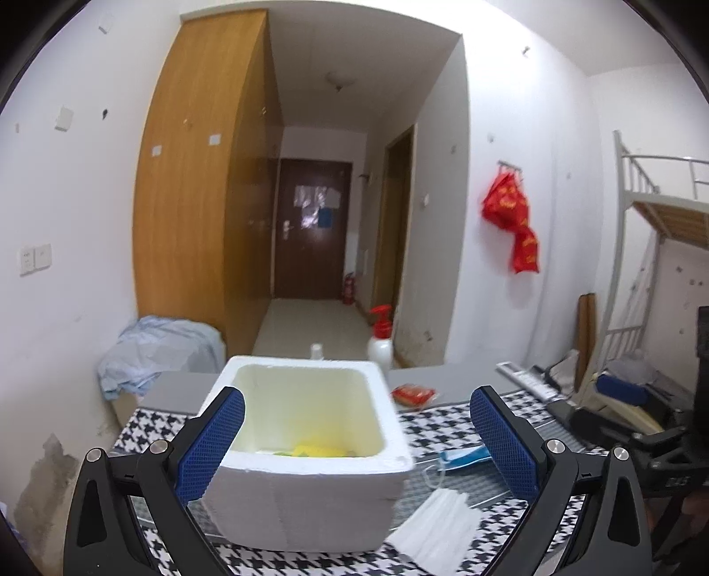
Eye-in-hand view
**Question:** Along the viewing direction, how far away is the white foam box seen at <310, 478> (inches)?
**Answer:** 6.3

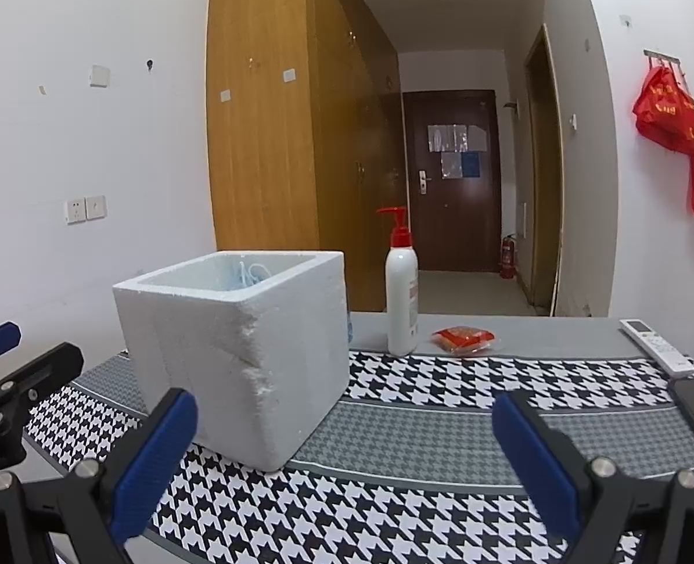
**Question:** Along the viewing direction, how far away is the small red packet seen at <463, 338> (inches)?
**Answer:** 18.5

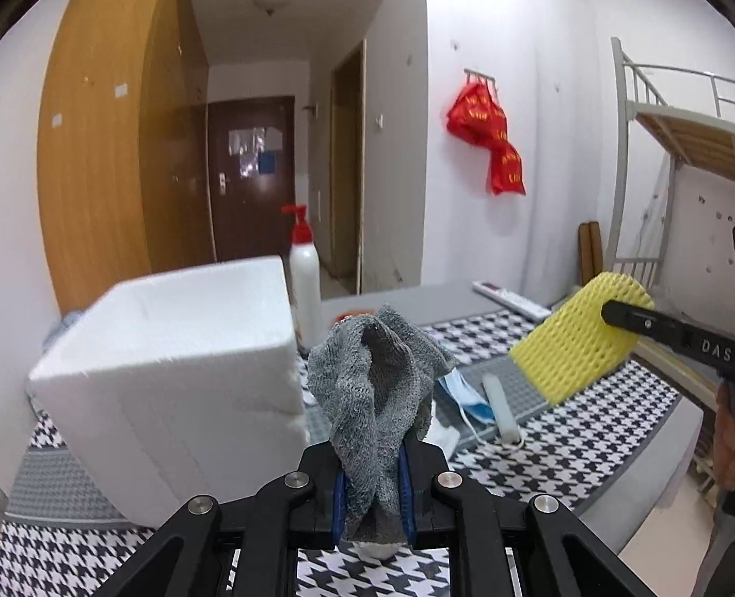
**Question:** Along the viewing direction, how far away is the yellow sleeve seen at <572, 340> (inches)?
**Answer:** 7.8

